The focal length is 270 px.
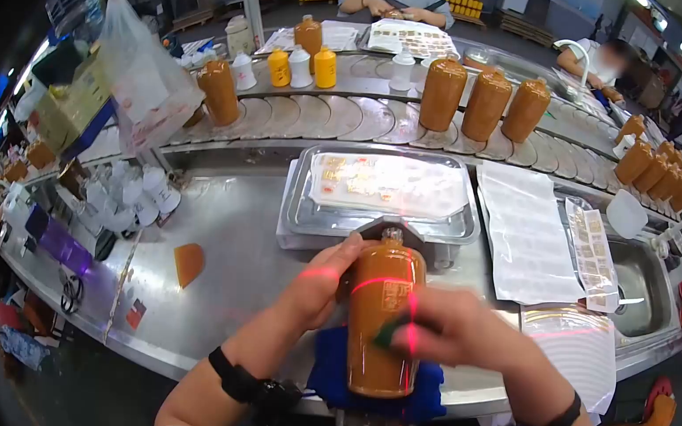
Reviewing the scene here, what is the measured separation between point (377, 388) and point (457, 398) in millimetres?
148

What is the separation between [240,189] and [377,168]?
0.929ft

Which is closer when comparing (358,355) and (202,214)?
(358,355)

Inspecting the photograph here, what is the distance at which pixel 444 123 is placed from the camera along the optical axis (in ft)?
1.842

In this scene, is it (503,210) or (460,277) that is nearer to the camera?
(460,277)

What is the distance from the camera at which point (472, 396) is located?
0.917 ft

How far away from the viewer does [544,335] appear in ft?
1.060

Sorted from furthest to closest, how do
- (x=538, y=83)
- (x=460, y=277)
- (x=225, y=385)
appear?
(x=538, y=83), (x=460, y=277), (x=225, y=385)

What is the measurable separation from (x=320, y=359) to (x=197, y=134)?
1.898ft

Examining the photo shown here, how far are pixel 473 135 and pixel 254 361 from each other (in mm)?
612

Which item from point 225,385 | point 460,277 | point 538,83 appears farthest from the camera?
point 538,83

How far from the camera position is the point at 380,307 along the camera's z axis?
25.4cm

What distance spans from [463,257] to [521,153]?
13.40 inches

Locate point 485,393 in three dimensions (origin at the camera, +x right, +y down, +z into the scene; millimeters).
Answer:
(196, 249, 276)

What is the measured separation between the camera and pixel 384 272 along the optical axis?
287mm

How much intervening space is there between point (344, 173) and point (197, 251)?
293 millimetres

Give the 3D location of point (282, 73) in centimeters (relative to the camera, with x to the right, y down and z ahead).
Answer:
(-16.4, -37.1, 64.1)

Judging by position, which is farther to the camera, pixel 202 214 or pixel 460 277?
pixel 202 214

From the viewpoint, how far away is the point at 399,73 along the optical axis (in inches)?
24.95

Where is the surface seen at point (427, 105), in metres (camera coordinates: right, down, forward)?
(0.180, -0.238, 0.538)

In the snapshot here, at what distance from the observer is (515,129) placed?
54.8 cm

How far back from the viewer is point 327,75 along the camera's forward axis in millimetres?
634

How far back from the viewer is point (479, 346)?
0.178 meters
